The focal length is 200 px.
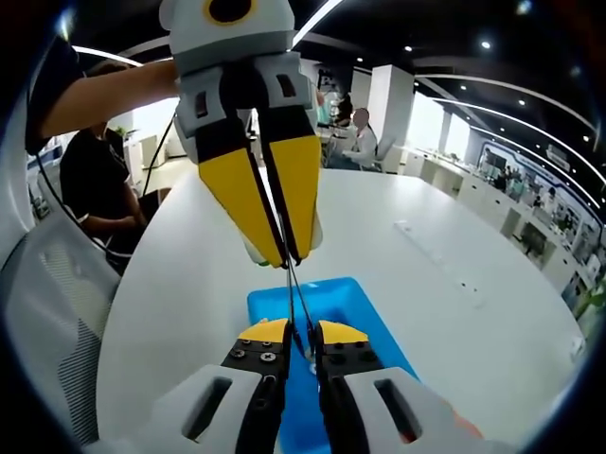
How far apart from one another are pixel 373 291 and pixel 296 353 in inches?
5.84

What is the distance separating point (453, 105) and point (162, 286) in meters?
6.542

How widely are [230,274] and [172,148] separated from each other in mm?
4672

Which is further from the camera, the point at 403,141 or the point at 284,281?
the point at 403,141

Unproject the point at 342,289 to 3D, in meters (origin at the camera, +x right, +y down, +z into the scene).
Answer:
(0.044, 0.069, 0.225)

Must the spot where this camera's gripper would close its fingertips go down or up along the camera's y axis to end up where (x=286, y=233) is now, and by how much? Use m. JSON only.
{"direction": "up", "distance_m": 0.061}

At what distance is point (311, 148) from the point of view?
7.6 cm

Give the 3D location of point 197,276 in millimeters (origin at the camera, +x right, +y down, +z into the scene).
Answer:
(-157, 67, 259)

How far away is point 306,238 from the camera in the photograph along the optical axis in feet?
0.245

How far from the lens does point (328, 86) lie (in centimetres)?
153.8

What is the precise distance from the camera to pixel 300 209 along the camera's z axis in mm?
74

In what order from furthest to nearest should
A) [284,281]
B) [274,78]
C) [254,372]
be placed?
[284,281], [274,78], [254,372]

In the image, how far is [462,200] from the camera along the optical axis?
1911mm

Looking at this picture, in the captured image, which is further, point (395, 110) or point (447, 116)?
point (447, 116)

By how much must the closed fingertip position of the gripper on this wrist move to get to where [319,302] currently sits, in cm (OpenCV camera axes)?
(1.4, 2.2, 9.9)

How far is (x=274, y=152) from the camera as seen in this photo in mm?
74

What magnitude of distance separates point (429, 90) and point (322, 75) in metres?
4.148

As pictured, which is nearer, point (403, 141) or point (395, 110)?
point (395, 110)

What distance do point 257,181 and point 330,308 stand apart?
8.10 inches

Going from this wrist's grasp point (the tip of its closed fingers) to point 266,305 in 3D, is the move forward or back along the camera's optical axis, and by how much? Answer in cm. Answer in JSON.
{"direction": "forward", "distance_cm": 7.1}

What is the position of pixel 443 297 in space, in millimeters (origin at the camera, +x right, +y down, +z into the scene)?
(235, 112, 266)

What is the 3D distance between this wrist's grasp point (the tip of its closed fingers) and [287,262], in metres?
0.073

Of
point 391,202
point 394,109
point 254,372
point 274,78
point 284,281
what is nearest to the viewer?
point 254,372

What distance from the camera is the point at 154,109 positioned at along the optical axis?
107.52 inches

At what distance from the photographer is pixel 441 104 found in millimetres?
3601

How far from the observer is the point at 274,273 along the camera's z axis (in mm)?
288

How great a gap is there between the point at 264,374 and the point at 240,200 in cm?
6.5
